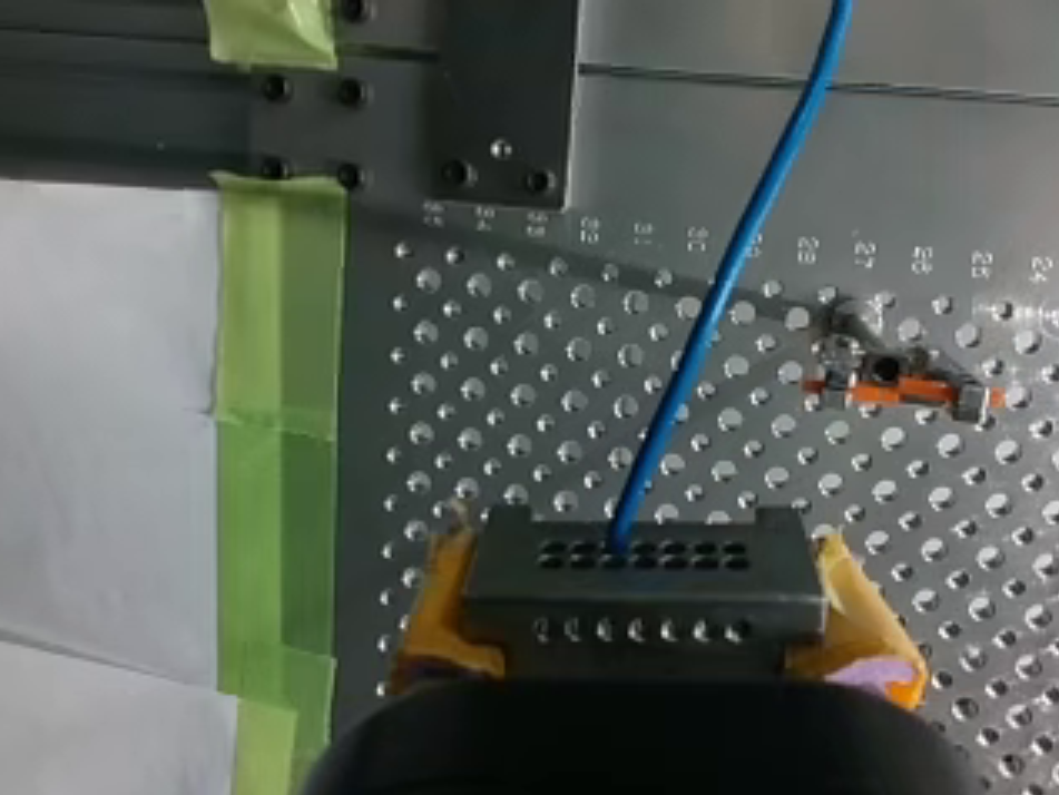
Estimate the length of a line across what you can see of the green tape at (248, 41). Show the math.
Actual size ≈ 4.7 cm
Edge pixels: (212, 35), (332, 35)
Size in pixels = 332 - 212 = 120 px
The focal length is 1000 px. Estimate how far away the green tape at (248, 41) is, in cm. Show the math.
Depth = focal length × actual size / size in pixels = 1000 × 4.7 / 120 = 39.2 cm
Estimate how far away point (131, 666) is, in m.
0.437
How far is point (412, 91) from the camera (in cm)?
37.0
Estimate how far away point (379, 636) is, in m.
0.415
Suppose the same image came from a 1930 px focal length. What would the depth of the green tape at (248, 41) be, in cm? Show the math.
Depth = focal length × actual size / size in pixels = 1930 × 4.7 / 120 = 75.6 cm
